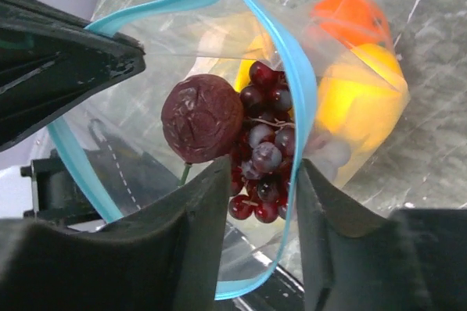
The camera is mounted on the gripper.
**am I lined up on the dark reddish-purple fruit @ (267, 155) to within 0.012 m
Format: JSON**
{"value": false}

**Follow the gripper's pointing line: does it get within 0.021 m of the dark reddish round fruit @ (202, 108)? Format: JSON**
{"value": false}

**how much further forward from the jaw tips to the dark reddish round fruit @ (202, 108)
(Unit: m) Format: JSON**
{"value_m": 0.045}

**Would the gripper still be short of the dark reddish-purple fruit @ (267, 155) after advancing 0.053 m in the direction it points? Format: JSON**
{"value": false}

